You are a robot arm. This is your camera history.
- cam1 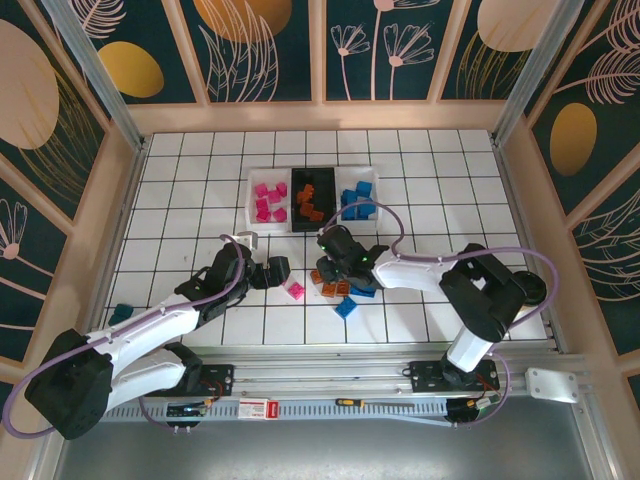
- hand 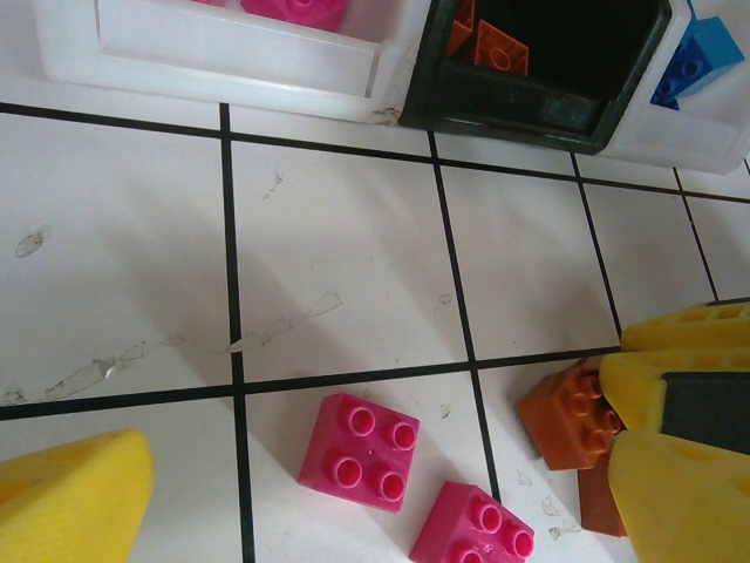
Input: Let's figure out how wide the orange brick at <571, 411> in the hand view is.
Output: 35 mm
